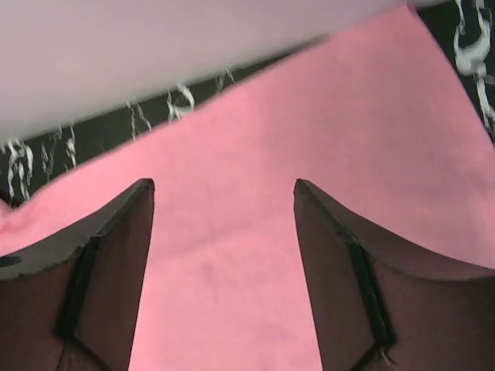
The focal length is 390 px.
Query: Should the TCP slide left or right to align with the pink cloth at x=367, y=116?
Result: I'm going with right.
Query: Would a 200 millimetres advance of the TCP along its approach vector fall short of the pink cloth at x=367, y=116?
Result: no
